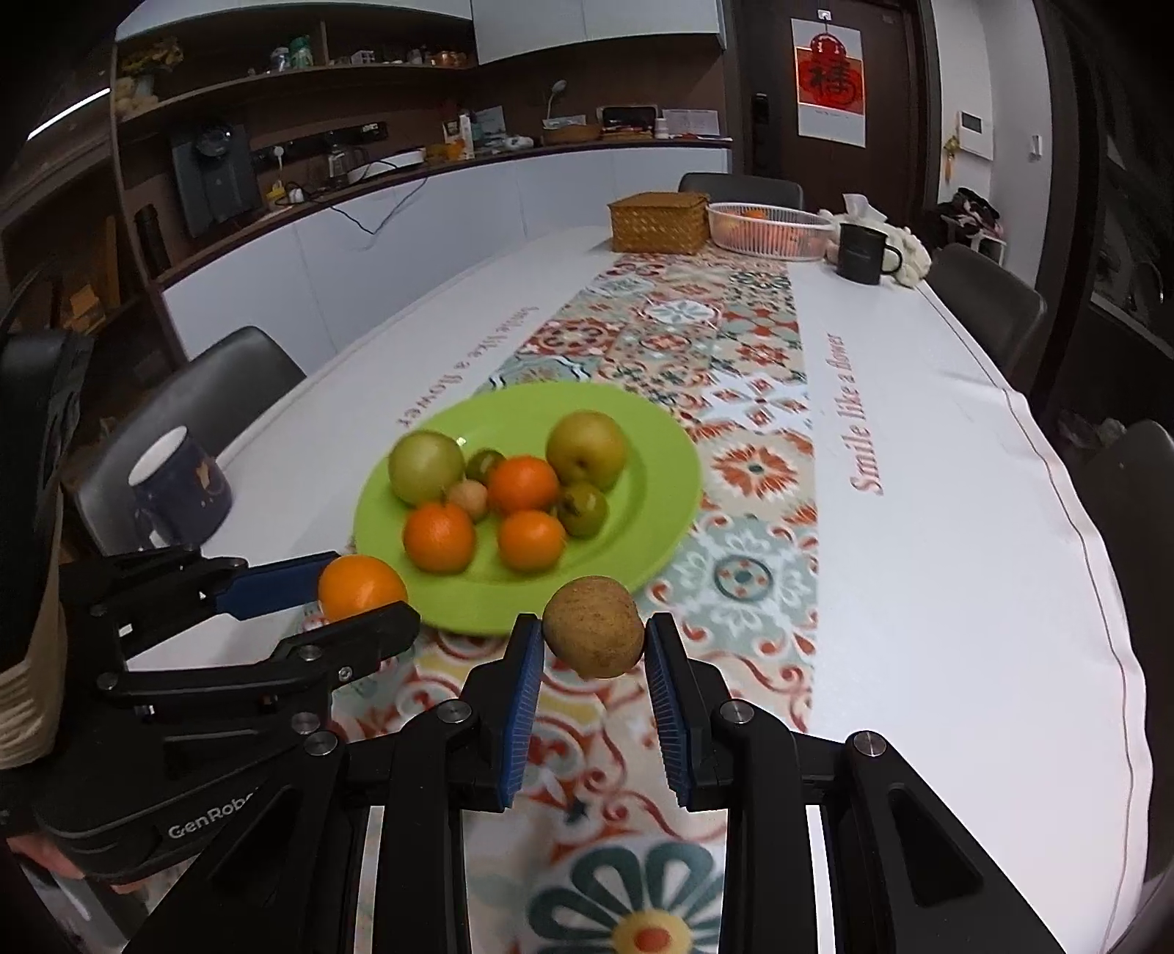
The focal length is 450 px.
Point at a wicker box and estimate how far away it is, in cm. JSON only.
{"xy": [646, 220], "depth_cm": 68.2}
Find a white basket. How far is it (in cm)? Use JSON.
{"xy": [772, 230], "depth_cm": 63.4}
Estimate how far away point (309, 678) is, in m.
0.09
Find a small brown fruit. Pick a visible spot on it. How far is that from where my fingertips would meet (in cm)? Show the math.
Where the fingertips would meet: at (597, 630), depth ≈ 12.9 cm
Small brown fruit: at (593, 627), depth ≈ 10.5 cm
Forward = object depth − fingertip depth = 10.5 − 12.9 = -2.4 cm
Right of the fingertips ≈ -0.1 cm
Down from the fingertips ≈ -0.7 cm
Straight-line distance = √(forward² + right² + down²) = √((-2.4)² + (-0.1)² + (-0.7)²) = 2.5 cm
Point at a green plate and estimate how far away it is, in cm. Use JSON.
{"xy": [654, 498], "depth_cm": 25.8}
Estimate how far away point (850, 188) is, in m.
1.49
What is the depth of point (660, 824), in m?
0.15
